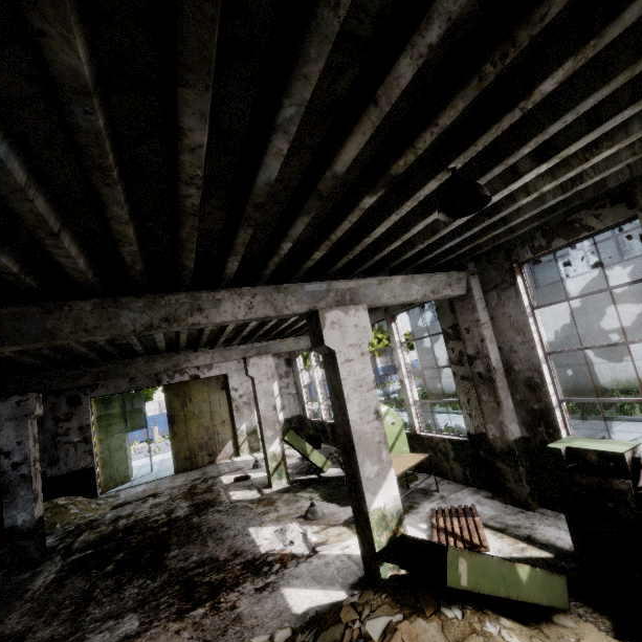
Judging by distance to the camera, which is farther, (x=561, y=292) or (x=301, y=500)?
(x=561, y=292)

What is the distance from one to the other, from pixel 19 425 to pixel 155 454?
16.7 meters

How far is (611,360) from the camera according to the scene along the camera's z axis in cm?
1297

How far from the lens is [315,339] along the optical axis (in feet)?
16.9

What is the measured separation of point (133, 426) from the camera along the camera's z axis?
51.3 ft

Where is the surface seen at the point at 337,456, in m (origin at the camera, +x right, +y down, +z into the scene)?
(0.58, 4.65, 11.43)

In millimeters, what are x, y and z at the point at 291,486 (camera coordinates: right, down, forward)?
(-848, 4799, 9646)

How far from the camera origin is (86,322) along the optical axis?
12.7 feet

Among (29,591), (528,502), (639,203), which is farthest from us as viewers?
(29,591)

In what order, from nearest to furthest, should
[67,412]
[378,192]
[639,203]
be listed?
1. [378,192]
2. [639,203]
3. [67,412]

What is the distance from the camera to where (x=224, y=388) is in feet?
52.9

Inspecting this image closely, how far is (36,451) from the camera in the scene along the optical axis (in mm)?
8272

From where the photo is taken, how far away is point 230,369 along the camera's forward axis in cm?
1612

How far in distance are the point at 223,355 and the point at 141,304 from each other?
627 centimetres

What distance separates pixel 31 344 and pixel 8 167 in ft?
8.13

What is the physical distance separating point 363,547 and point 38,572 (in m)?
7.60

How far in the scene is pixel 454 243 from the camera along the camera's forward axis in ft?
16.4

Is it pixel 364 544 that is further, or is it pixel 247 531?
pixel 247 531

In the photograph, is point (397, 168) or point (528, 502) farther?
point (528, 502)

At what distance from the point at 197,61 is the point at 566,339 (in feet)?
56.3

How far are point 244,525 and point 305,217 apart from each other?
7.29 m

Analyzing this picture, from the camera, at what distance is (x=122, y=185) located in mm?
2370

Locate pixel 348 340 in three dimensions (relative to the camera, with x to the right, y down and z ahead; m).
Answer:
(0.41, 0.30, 5.01)
